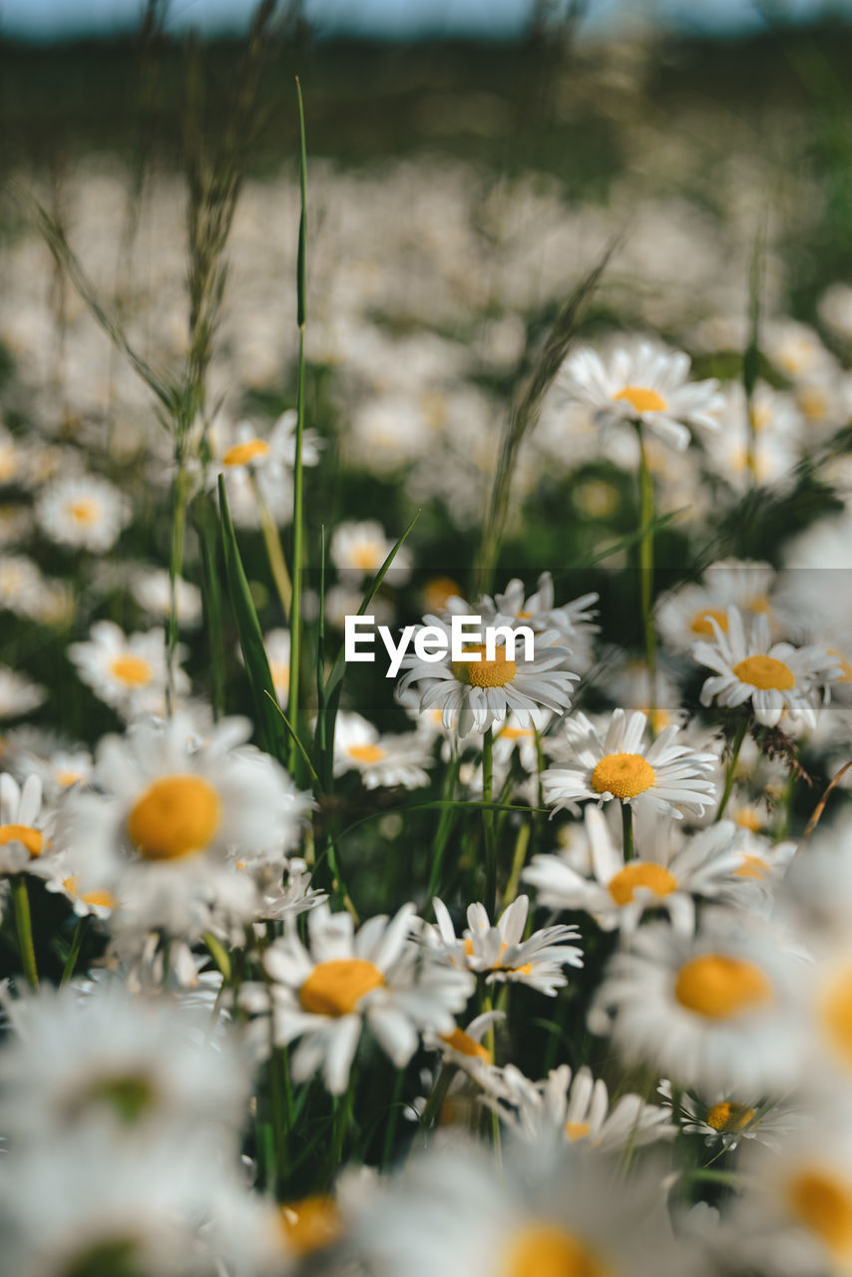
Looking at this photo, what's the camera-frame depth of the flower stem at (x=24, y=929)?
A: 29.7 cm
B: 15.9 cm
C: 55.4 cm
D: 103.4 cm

A: 29.7 cm

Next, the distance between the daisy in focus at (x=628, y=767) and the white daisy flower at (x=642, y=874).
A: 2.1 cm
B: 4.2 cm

B: 4.2 cm

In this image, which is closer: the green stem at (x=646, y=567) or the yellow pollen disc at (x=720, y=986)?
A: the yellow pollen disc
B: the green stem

A: the yellow pollen disc

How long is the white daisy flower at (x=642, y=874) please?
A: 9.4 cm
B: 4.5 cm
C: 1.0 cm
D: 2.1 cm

B: 4.5 cm

